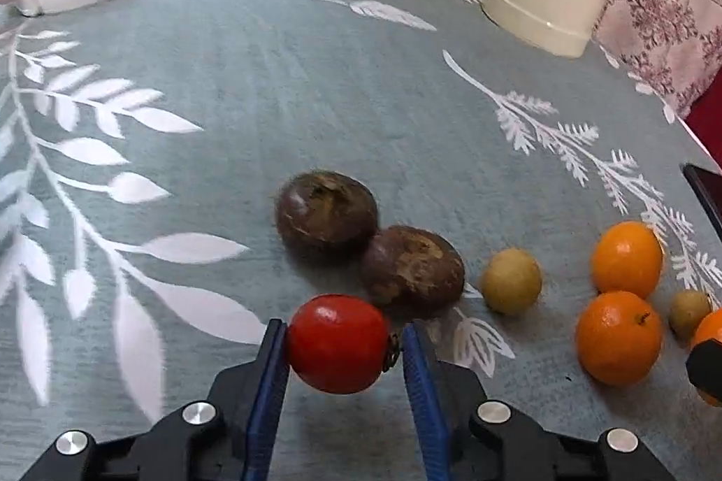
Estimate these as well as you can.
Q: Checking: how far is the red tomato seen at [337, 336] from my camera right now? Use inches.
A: 4.3 inches, roughly.
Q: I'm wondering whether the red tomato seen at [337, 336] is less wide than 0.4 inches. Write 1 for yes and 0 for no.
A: 0
